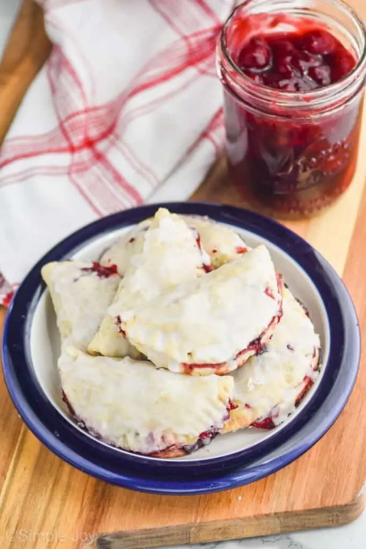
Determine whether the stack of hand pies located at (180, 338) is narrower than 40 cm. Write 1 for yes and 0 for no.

1

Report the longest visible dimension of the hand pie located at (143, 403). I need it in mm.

94 mm

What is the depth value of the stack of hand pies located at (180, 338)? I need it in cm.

66.8 cm

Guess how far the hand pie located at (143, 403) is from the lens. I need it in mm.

666 mm

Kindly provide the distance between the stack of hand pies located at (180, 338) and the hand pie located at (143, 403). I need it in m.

0.043 m

